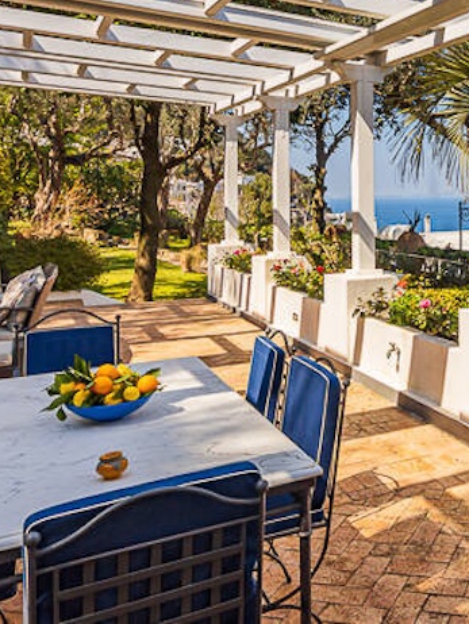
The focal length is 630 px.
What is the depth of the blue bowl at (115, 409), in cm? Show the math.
Endpoints: (65, 406), (153, 395)
Real size ≈ 31.8 cm
Size in the image = sqrt((153 - 65)^2 + (406 - 395)^2) = 89 px
Depth = focal length * real size / size in the image = 630 * 31.8 / 89 = 225.1 cm
